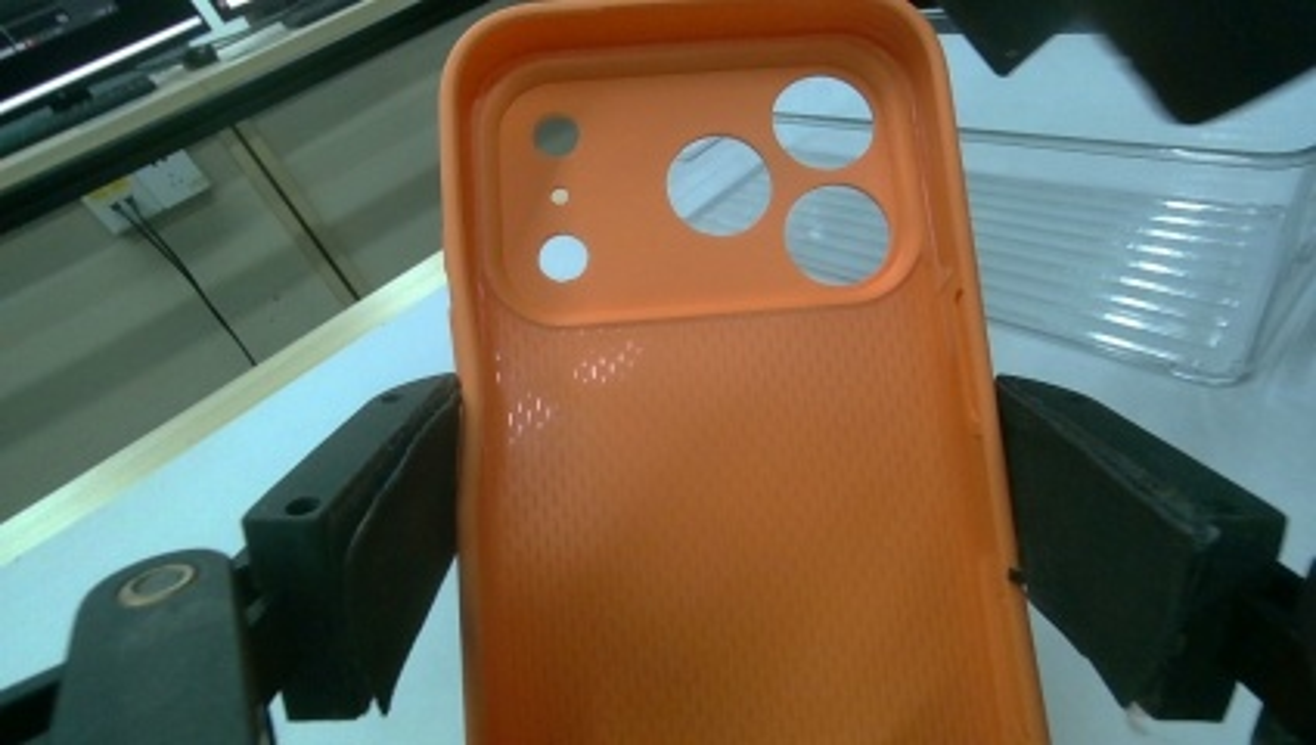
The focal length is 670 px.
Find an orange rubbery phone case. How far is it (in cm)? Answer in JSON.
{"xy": [737, 538], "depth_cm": 8.7}
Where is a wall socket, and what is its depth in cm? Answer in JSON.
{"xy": [166, 181], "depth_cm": 114.4}
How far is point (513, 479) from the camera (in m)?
0.09
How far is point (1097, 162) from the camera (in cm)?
29.0
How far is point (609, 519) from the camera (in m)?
0.09
